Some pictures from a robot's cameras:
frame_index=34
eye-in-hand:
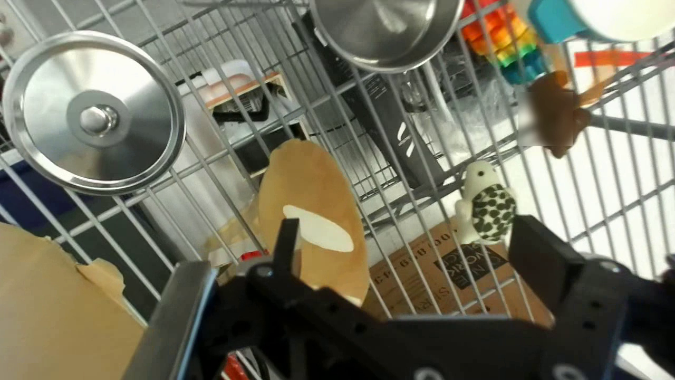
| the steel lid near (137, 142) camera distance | 0.257 m |
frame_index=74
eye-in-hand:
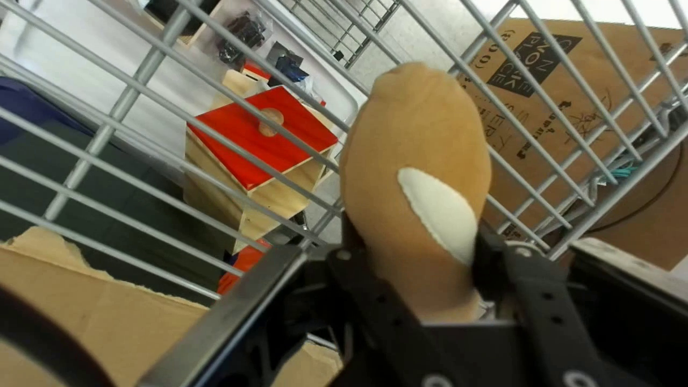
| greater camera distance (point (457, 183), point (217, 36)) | point (217, 36) |
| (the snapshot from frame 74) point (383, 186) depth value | 0.130 m |
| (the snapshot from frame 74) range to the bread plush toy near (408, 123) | 0.130 m |
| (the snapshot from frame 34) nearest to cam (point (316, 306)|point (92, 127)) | point (316, 306) |
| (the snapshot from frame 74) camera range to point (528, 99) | 0.768 m |
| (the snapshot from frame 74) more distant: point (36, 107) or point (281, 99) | point (36, 107) |
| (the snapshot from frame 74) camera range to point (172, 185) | 0.577 m |
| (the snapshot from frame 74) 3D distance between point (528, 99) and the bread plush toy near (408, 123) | 0.740 m |
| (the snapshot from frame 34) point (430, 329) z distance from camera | 0.094 m |
